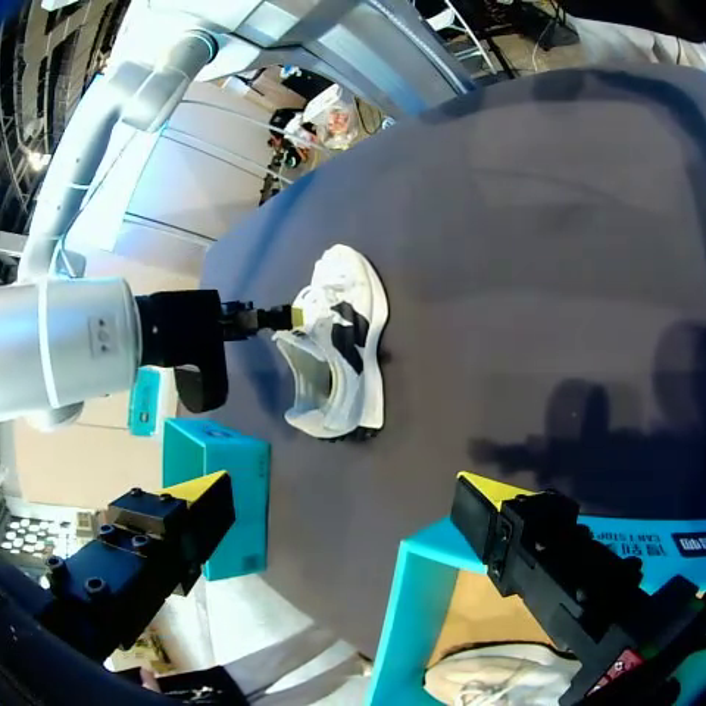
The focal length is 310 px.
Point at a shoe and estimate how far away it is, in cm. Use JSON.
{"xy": [328, 353], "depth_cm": 37.3}
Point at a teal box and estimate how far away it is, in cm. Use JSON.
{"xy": [240, 452], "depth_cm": 54.6}
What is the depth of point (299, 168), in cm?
231.0
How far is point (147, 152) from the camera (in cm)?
126.7
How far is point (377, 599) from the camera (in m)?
0.36
